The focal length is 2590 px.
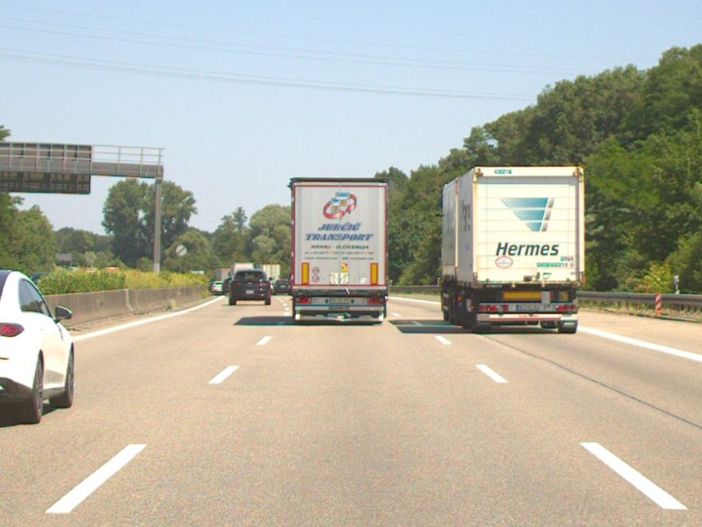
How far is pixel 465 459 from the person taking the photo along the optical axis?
70.7ft

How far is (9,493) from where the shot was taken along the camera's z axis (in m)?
18.3

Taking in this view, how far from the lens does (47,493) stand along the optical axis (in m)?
18.3

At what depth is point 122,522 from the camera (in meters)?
16.2

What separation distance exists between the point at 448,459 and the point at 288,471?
5.61ft

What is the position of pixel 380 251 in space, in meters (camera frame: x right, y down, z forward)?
(0.75, -0.31, 67.37)

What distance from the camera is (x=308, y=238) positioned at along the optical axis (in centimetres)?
6752

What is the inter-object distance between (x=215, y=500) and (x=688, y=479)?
3829mm

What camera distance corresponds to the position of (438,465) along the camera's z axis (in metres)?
20.9

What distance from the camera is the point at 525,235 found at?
58.3 meters

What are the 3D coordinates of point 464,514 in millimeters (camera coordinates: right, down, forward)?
(731, 1614, 16783)

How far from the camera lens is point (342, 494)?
18266 millimetres

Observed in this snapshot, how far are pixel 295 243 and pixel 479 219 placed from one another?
4824mm

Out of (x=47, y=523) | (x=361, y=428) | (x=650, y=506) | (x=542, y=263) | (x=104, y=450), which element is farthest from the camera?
(x=542, y=263)

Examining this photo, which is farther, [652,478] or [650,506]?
[652,478]

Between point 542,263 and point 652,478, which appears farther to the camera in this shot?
point 542,263

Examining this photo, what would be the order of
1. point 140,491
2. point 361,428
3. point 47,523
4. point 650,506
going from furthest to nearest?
point 361,428 > point 140,491 > point 650,506 > point 47,523

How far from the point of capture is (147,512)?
16796 millimetres

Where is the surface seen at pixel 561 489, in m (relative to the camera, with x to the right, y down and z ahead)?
(1.52, 1.62, 18.68)

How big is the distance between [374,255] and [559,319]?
999cm

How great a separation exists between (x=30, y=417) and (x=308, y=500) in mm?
5322

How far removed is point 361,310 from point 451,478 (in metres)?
48.2

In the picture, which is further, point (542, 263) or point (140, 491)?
point (542, 263)
